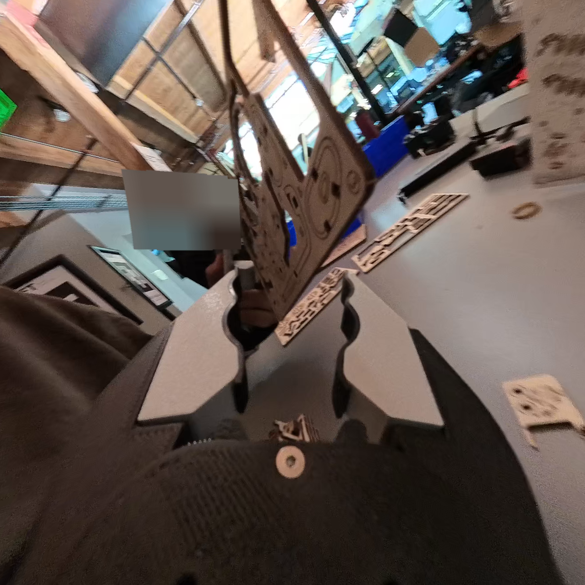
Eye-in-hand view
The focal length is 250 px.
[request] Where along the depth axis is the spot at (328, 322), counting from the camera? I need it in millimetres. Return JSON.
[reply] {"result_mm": 334}
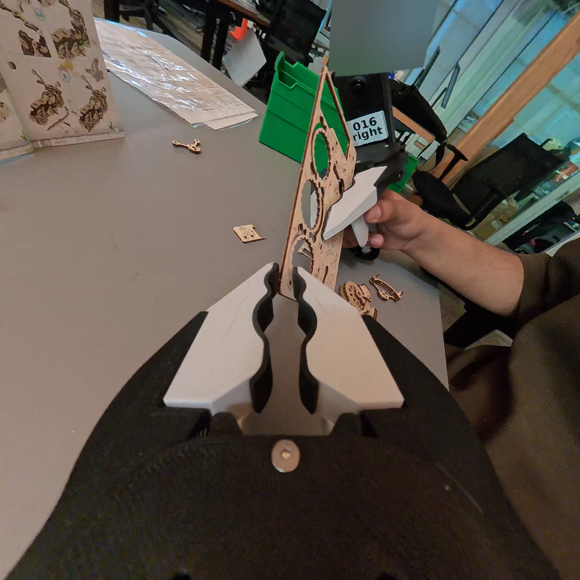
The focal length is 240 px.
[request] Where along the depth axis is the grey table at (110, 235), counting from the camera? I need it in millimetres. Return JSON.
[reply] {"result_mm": 189}
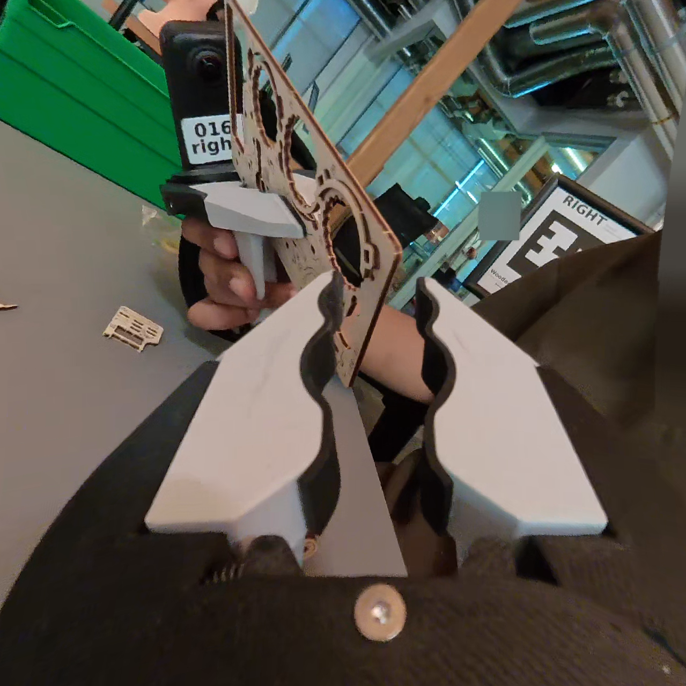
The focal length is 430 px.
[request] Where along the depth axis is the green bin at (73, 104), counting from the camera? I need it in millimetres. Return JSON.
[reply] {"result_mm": 385}
